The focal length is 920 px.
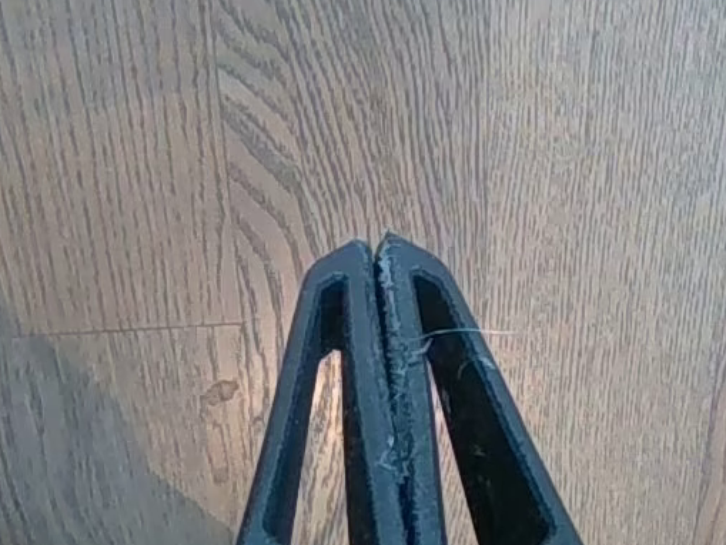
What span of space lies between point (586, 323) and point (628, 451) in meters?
0.082

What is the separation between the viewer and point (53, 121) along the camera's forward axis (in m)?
0.429

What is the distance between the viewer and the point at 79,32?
1.359ft

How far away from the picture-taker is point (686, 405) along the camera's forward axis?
49.4cm

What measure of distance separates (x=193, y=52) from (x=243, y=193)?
7.0 cm

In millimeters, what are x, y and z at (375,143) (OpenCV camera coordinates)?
(5, -60, 438)

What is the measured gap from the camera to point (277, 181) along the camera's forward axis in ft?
1.455

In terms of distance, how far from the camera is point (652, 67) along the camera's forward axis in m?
0.430

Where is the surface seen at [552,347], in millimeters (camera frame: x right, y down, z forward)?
(96, 39, 479)

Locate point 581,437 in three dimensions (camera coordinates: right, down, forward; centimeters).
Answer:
(11.6, 8.9, 49.9)

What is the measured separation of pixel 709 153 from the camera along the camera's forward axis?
446 millimetres

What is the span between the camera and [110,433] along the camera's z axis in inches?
19.34

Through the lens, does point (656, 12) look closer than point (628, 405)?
Yes

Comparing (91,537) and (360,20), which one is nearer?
(360,20)

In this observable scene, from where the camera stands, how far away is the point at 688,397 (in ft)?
1.615

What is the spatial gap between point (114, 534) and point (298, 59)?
0.288m

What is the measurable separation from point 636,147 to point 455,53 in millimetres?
97

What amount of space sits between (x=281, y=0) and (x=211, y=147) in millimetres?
75

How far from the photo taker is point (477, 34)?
0.421 m

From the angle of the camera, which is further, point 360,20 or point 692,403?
point 692,403

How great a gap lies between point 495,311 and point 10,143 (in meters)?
0.252
